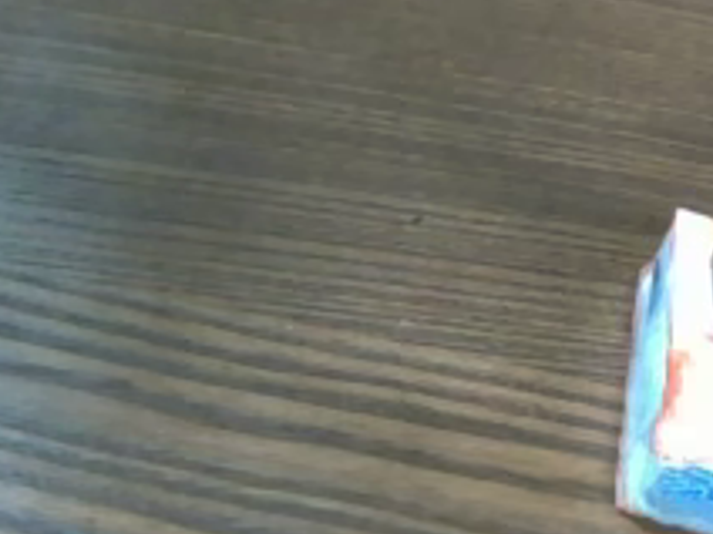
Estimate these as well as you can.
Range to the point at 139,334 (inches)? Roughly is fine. 8 inches
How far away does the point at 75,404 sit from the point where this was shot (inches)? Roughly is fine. 8 inches
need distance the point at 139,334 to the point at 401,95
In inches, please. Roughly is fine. 3 inches
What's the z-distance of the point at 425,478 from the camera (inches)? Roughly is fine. 8 inches
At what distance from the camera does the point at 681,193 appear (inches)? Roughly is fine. 9 inches
